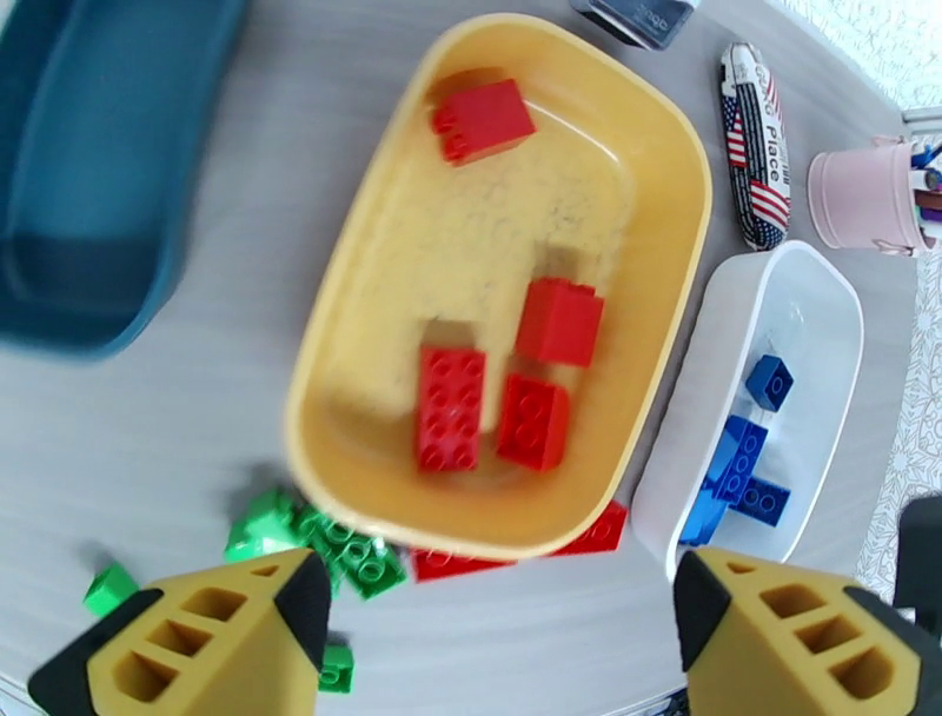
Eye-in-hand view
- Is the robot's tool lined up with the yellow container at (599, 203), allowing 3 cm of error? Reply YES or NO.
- NO
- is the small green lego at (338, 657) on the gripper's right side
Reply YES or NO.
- NO
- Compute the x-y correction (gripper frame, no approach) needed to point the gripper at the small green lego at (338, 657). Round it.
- left by 10 cm; down by 21 cm
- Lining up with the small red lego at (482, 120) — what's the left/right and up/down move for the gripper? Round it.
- left by 0 cm; up by 8 cm
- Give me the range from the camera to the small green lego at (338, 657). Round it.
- 25 cm
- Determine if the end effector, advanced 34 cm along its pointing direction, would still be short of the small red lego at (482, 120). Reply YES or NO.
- NO
